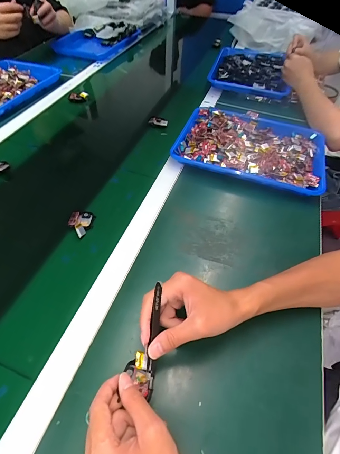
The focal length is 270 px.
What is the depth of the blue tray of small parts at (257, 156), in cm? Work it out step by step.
Endpoints: (173, 143), (325, 183)
Actual size ≈ 38.2 cm
Size in the image = √((325 - 173)² + (183 - 143)²) = 157 px
Depth = focal length × actual size / size in the image = 270 × 38.2 / 157 = 65.7 cm
